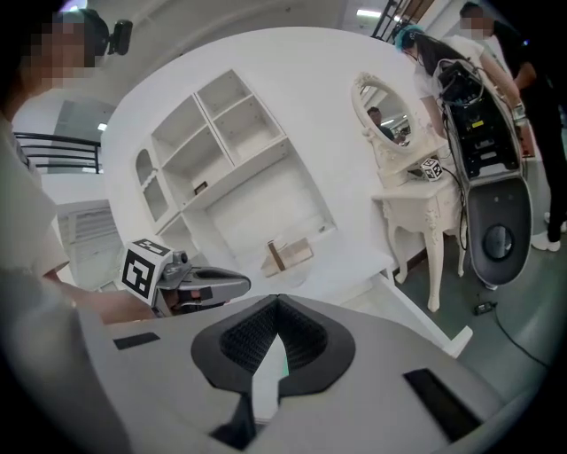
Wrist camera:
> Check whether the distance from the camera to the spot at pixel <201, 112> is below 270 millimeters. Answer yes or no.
No
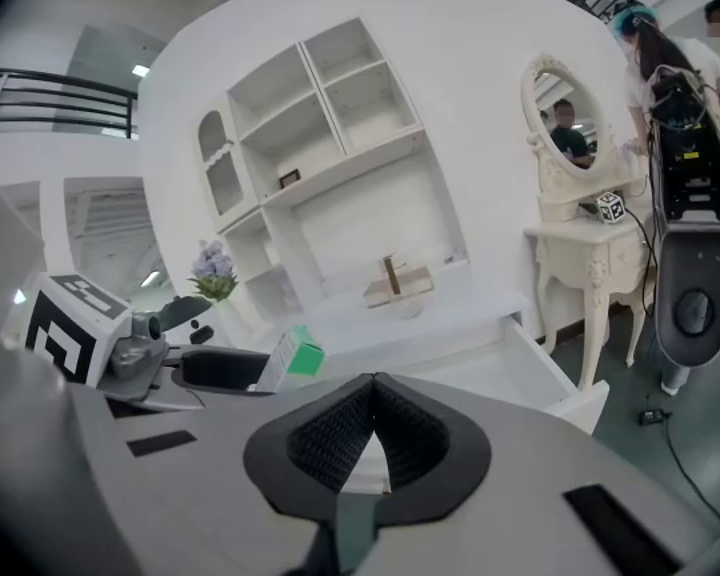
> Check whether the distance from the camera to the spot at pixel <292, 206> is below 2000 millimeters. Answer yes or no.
Yes
